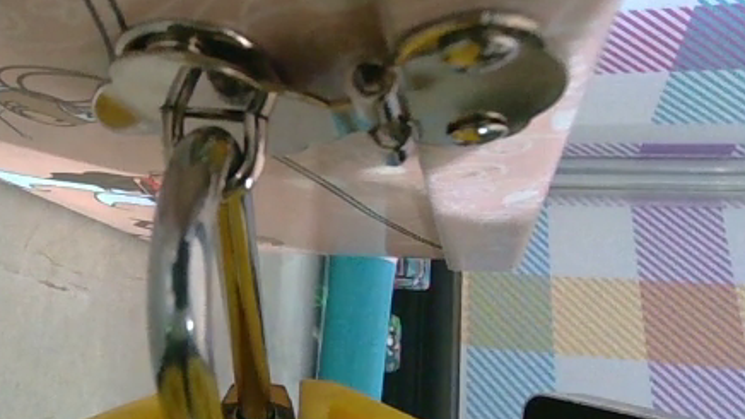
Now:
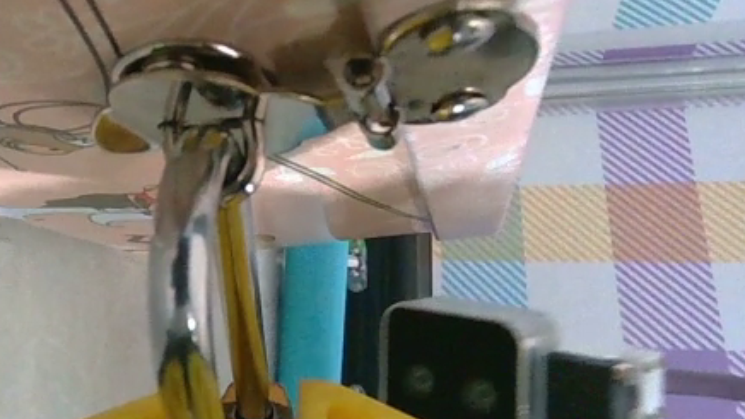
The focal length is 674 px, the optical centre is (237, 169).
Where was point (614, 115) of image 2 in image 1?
[649, 209]
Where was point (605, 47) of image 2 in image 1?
[642, 140]
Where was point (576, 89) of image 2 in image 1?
[610, 181]
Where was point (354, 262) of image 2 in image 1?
[388, 340]
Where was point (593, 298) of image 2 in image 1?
[625, 398]
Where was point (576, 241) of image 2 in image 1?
[608, 337]
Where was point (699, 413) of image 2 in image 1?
out of view
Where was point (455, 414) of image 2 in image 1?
out of view
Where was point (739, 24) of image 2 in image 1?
out of view
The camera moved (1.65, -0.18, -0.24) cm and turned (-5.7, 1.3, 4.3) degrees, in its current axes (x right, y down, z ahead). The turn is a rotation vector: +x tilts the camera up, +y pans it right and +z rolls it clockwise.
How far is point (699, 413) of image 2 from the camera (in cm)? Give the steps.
Match in image 1: out of view, so can't triangulate
Depth by eye ≈ 63.4 cm
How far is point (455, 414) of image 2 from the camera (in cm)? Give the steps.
Match in image 1: out of view, so can't triangulate
Depth by eye ≈ 18.0 cm
